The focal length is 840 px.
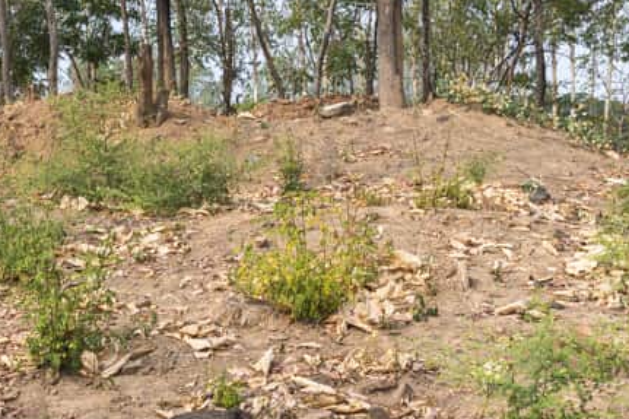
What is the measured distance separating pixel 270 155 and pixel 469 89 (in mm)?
3543

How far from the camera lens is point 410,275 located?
17.8 ft

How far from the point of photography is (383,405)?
13.2ft

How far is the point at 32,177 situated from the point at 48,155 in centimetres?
133

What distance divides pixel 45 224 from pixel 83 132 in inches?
101

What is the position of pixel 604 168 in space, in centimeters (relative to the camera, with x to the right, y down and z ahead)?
(311, -41, 958)

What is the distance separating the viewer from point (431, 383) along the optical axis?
426 centimetres

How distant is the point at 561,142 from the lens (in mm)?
10692

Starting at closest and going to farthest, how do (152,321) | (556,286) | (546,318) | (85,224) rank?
1. (546,318)
2. (152,321)
3. (556,286)
4. (85,224)

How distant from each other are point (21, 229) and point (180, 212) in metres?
1.82

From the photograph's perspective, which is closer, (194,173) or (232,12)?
(194,173)

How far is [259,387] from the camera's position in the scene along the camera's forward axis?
4085mm

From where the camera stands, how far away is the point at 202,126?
31.9 ft

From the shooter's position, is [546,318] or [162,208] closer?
[546,318]

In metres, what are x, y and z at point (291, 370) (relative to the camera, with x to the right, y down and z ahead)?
(-0.12, 0.83, 4.30)

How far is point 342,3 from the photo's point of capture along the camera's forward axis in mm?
25739

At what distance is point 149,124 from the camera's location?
973 cm

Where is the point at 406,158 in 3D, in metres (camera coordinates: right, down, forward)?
(0.95, -0.52, 9.21)

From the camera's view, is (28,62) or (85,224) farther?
(28,62)

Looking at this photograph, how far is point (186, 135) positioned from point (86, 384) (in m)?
5.54

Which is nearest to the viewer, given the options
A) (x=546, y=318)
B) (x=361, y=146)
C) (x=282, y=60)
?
(x=546, y=318)

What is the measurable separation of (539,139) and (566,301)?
5.36m

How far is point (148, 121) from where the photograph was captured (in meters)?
9.74
